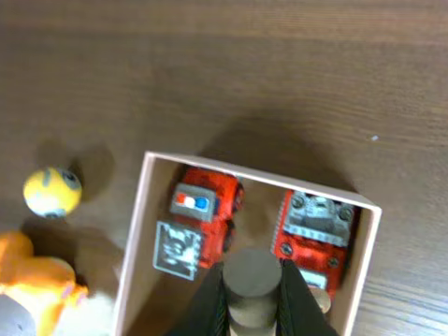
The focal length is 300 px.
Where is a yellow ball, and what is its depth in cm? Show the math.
Position in the image: (51, 186)
Edges: (52, 168), (52, 217)
Span in the image = 217 − 168 = 49 px
Real span ≈ 5.8 cm
Depth = focal length × real span ÷ span in the image = 300 × 5.8 ÷ 49 = 35.5 cm
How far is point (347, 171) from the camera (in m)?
0.31
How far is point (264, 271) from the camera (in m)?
0.08
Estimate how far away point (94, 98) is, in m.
0.38
